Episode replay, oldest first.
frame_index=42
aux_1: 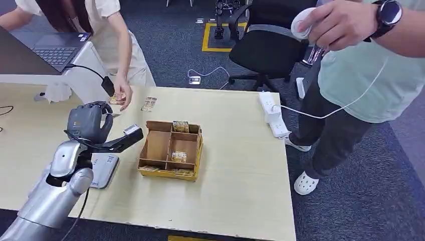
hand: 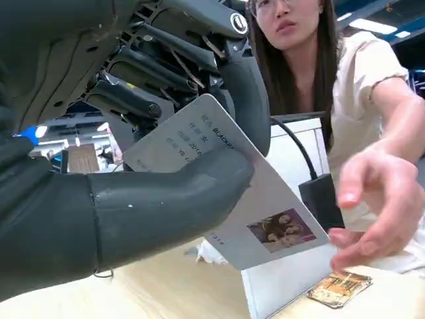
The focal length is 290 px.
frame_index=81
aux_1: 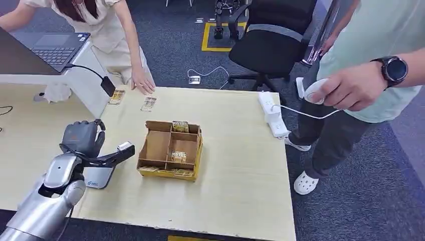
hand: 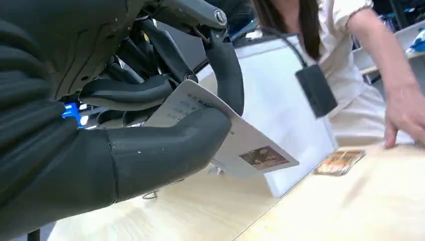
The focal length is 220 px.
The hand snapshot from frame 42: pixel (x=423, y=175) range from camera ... 271.2 cm
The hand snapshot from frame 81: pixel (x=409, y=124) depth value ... 33.8 cm
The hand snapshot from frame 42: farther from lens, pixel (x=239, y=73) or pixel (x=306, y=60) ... Pixel (x=306, y=60)
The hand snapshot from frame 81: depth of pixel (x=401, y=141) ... 37.2 cm
